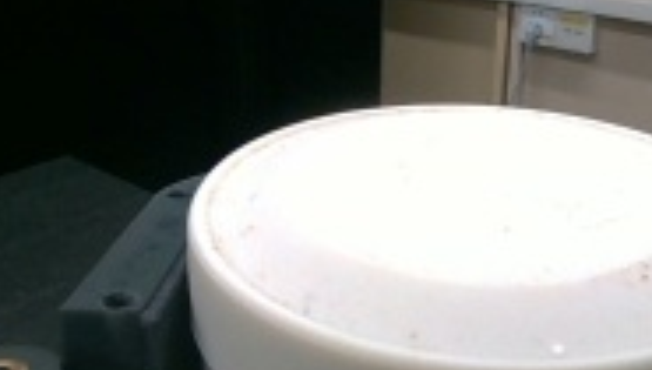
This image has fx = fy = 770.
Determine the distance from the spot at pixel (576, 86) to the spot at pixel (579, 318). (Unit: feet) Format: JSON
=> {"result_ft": 5.0}
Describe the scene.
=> A large round white object with a raised rim and a speckled top fills much of the view. A dark grey part with holes sits beside it on the left. The background is very dark on the left, with a beige surface and a white fitting with a cable at the upper right.
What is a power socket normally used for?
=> It supplies electricity to devices that are plugged into it.
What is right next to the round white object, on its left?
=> A dark grey part with holes
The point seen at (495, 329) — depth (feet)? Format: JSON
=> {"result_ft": 0.2}
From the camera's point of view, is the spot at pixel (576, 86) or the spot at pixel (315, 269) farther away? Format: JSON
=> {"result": "spot at pixel (576, 86)"}
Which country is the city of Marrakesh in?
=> Morocco
